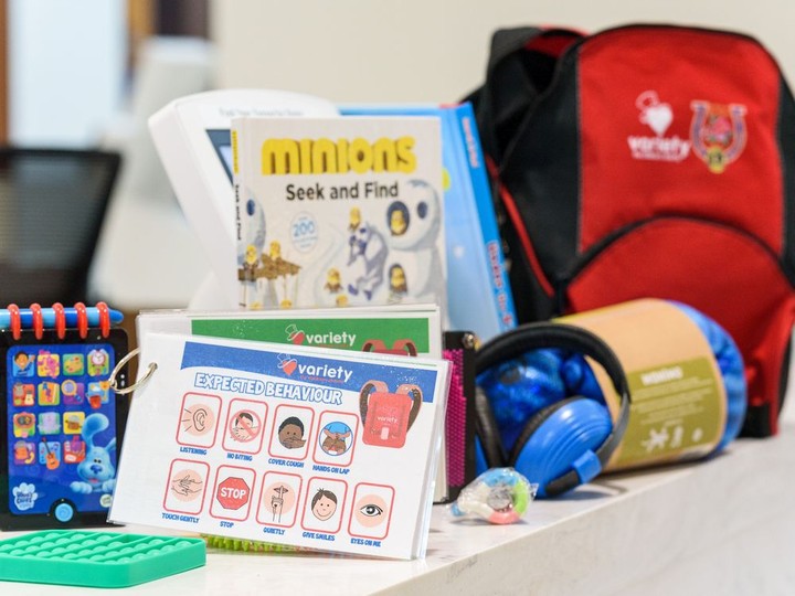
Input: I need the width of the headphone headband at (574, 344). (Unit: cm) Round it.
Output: 12 centimeters.
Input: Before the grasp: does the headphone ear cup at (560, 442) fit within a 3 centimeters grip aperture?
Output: No.
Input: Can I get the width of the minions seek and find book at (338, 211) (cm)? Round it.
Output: 16 centimeters.
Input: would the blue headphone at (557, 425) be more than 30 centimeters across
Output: No.
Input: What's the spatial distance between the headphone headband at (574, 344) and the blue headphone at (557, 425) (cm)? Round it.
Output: 8 centimeters.
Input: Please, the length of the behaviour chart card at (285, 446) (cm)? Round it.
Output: 21 centimeters.
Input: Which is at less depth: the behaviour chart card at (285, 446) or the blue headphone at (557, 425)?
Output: The behaviour chart card.
